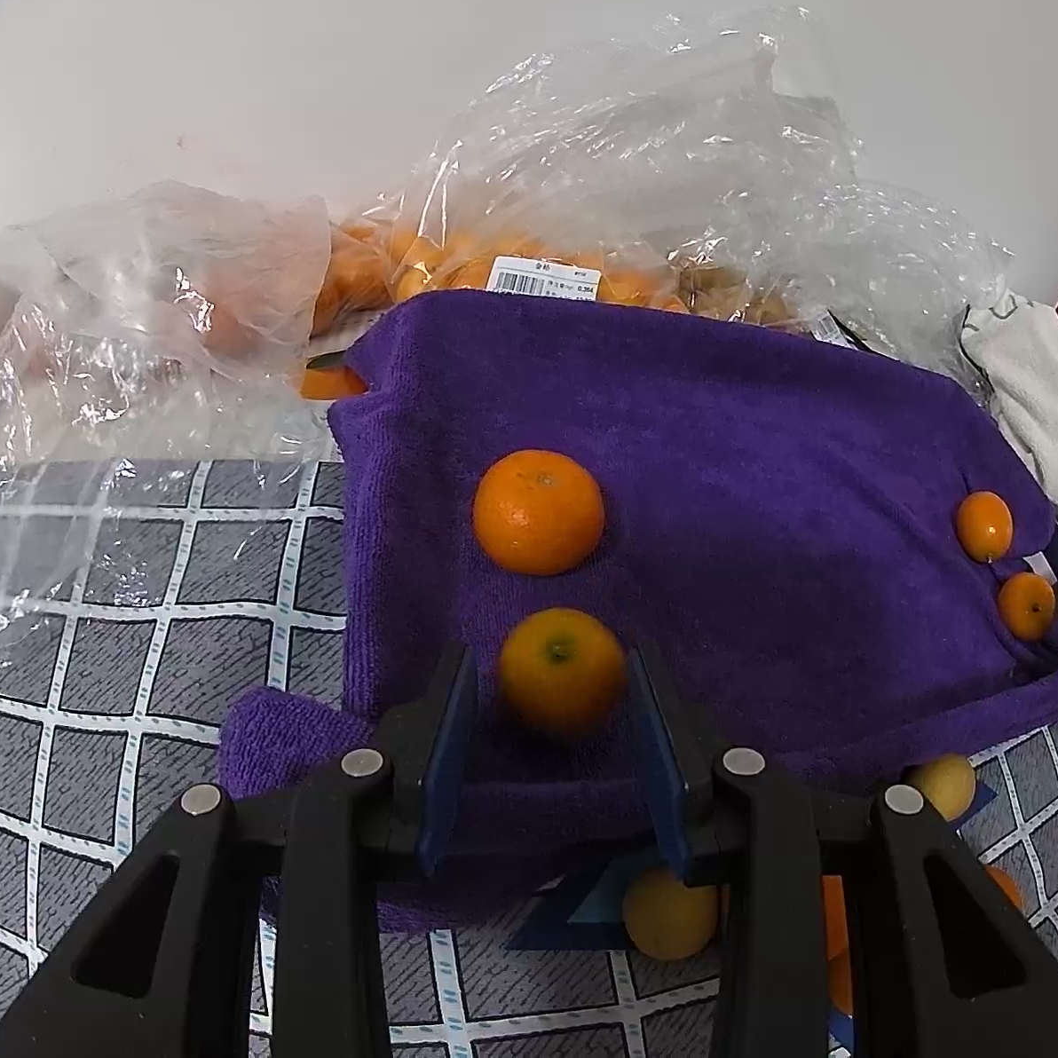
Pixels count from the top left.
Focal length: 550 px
Range to the blurred orange? Round it. Say it as you would aloud. -> Twelve centimetres
the blurred orange how wide
Round it. Say it as you would aloud. -> Three centimetres
